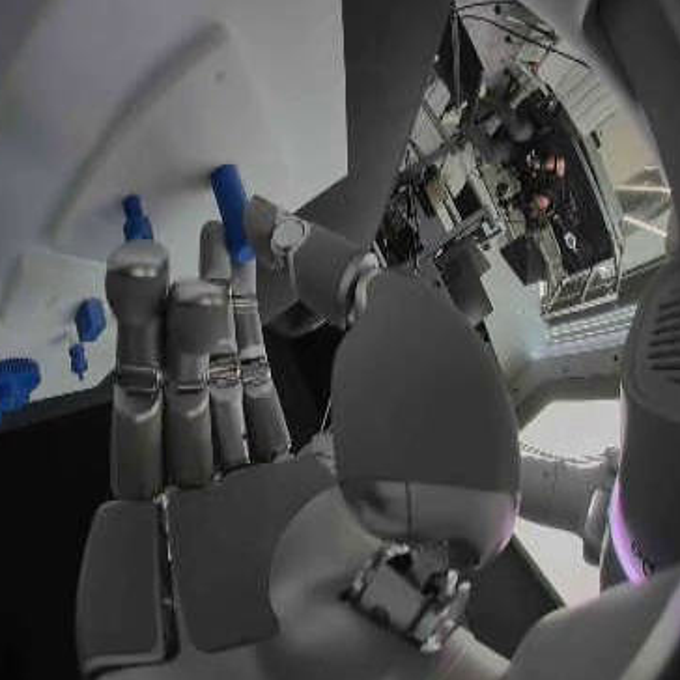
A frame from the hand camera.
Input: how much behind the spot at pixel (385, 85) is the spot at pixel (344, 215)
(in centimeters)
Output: 17.6
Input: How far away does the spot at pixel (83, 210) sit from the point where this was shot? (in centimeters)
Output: 6.5
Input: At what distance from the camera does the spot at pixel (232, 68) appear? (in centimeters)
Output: 6.9
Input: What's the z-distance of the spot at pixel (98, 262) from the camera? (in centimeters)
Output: 9.8
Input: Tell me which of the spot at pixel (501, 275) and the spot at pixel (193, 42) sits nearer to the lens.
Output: spot at pixel (193, 42)
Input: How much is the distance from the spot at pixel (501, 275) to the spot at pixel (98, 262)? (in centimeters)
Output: 436.3
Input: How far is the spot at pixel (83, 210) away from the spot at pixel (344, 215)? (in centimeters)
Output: 28.9
